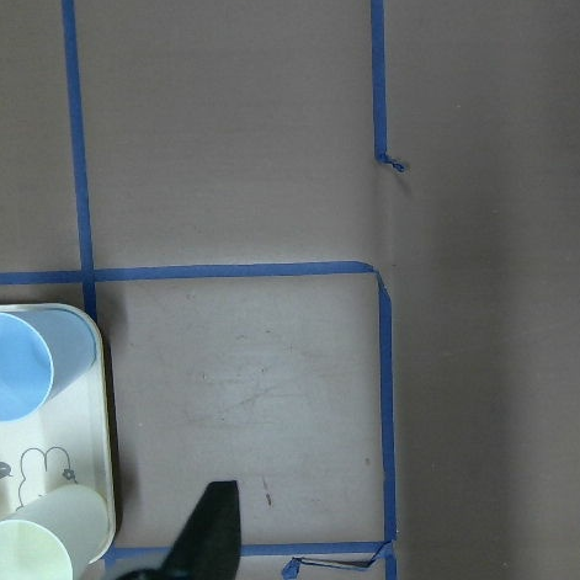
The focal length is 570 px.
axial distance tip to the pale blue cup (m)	0.30
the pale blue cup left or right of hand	left
